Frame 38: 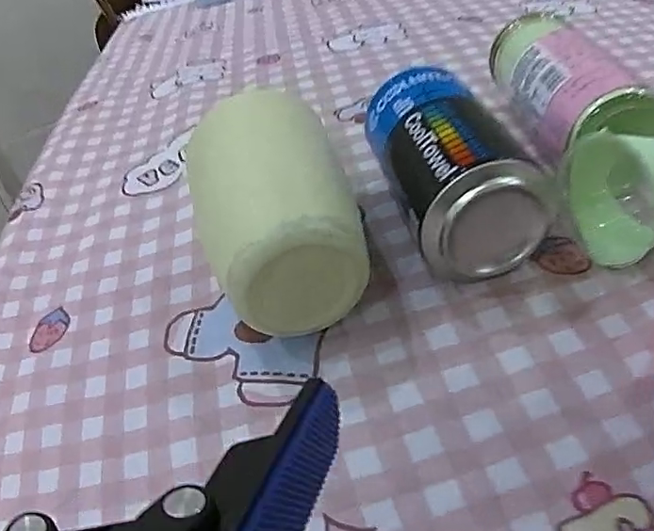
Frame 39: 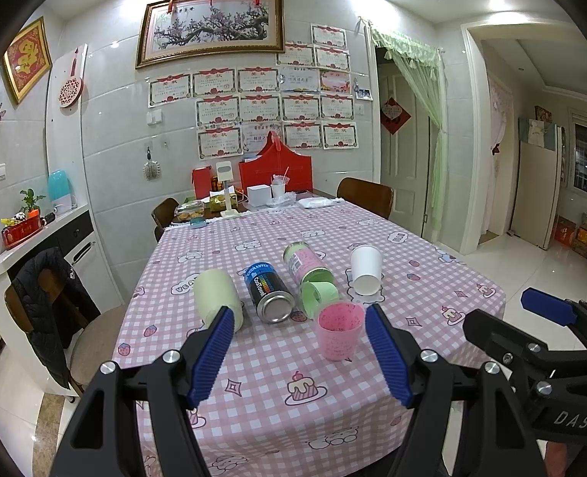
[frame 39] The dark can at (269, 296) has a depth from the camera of 353 millimeters.
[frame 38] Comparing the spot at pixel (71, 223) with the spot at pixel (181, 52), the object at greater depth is the spot at pixel (181, 52).
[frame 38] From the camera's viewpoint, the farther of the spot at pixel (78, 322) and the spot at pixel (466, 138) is the spot at pixel (78, 322).
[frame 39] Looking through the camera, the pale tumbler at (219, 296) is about 345 millimeters away.
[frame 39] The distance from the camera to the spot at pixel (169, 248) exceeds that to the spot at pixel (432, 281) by 247 millimeters.
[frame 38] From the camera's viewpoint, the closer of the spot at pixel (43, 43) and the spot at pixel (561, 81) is the spot at pixel (561, 81).
